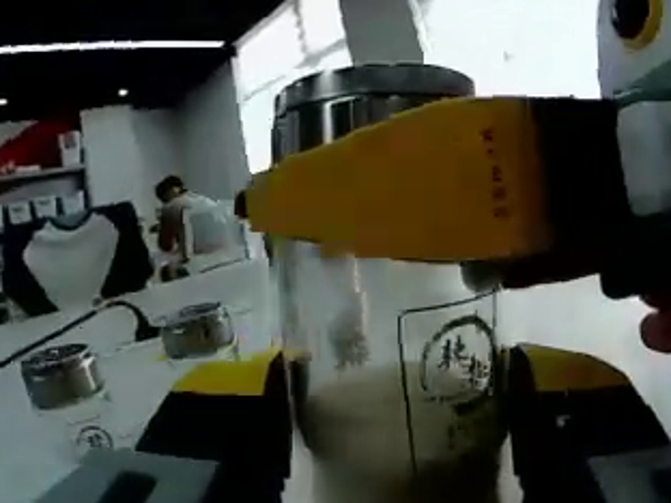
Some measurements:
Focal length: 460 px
Between the seasoning bottle at column 392, row 456 and point column 424, row 486, the distance is 0.01m.
The real-world distance between point column 76, row 426 and point column 317, row 13 is approximately 3.76m.
The seasoning bottle at column 392, row 456 has a depth from the camera of 0.09m.
The distance between the lens and point column 104, row 125 is 4.73m.
In this image, the depth of point column 317, row 13 is roughly 3.35m.
Between point column 166, row 248 and point column 386, row 353, the lens is nearest to point column 386, row 353.
